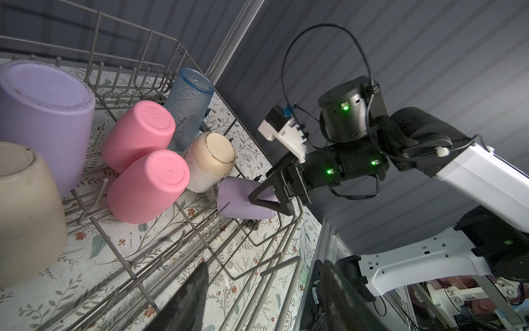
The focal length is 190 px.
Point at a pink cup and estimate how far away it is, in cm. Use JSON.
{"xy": [142, 132], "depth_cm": 25.7}
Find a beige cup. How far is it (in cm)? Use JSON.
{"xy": [210, 154], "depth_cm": 32.8}
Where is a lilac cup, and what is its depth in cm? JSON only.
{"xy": [46, 101], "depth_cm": 16.2}
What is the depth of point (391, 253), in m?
0.39
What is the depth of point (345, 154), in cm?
26.7
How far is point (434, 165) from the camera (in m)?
0.24
